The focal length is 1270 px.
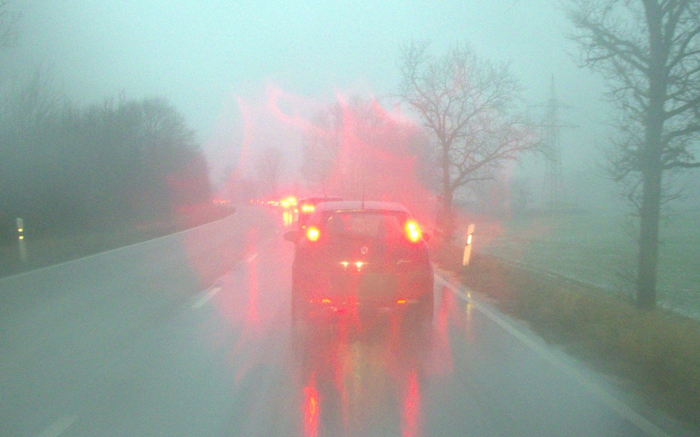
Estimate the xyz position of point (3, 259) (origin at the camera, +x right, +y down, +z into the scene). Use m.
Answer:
(-7.22, 0.86, 26.41)

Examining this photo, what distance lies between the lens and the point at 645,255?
26739 millimetres

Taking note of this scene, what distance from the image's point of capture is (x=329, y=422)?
44.9 feet

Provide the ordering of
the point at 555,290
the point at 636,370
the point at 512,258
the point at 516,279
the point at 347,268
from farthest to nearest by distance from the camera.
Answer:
1. the point at 512,258
2. the point at 516,279
3. the point at 555,290
4. the point at 347,268
5. the point at 636,370

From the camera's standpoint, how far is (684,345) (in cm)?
1180

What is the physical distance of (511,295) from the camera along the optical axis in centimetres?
1963

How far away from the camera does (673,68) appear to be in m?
26.7

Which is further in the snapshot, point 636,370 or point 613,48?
point 613,48

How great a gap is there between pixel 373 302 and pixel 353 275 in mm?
370

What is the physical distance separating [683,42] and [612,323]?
13450 mm

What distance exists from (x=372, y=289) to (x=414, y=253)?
599mm

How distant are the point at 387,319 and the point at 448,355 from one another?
766 mm

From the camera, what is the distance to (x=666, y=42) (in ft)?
87.9

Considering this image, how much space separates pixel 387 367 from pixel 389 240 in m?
1.37

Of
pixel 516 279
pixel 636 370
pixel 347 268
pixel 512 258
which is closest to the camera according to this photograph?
pixel 636 370

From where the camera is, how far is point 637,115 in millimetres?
27347

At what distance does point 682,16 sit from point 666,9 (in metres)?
0.40

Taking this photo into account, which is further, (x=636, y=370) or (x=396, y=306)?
(x=396, y=306)

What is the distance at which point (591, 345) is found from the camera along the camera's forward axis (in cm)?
1263

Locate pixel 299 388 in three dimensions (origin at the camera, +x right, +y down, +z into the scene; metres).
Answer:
(-0.55, 1.84, 13.80)

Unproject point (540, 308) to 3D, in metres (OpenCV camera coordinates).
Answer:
(2.61, 1.23, 17.35)

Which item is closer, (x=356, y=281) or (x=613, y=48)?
(x=356, y=281)

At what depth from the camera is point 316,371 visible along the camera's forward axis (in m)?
13.8
